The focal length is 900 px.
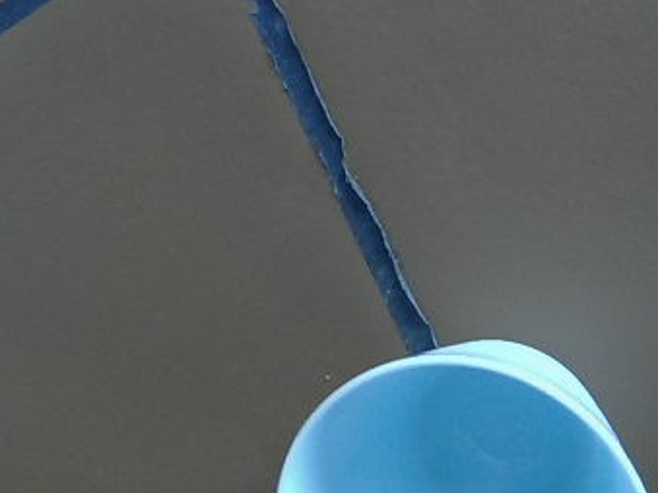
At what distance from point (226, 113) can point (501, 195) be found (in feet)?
0.292

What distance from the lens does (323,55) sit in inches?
10.69

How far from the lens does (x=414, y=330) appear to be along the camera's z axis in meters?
0.269

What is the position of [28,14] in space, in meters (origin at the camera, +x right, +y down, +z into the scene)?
(-0.103, -0.080, 0.301)

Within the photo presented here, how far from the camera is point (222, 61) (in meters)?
0.281

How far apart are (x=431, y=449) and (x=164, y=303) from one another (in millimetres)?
99

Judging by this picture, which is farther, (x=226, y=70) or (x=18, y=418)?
(x=18, y=418)

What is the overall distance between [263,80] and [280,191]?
0.035m

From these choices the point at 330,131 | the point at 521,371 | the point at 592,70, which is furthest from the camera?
the point at 330,131

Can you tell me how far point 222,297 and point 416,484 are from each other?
0.085m

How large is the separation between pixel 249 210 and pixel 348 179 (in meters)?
0.034

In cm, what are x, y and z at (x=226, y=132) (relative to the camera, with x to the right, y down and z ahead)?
(-3.3, -3.6, 28.2)

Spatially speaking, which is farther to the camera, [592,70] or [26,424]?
[26,424]

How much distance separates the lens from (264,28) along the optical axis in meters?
0.276

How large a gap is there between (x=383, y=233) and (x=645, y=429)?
0.295 ft

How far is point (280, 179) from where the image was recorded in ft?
0.913

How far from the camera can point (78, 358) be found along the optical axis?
0.305 metres

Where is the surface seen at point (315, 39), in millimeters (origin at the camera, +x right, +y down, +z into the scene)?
(-4, -63, 272)

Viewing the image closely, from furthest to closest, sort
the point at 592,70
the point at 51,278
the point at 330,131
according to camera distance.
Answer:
the point at 51,278
the point at 330,131
the point at 592,70

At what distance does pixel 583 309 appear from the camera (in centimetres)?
25.5

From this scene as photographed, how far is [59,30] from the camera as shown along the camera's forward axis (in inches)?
11.71

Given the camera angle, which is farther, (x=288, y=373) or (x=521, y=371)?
(x=288, y=373)

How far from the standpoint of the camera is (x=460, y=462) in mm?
256
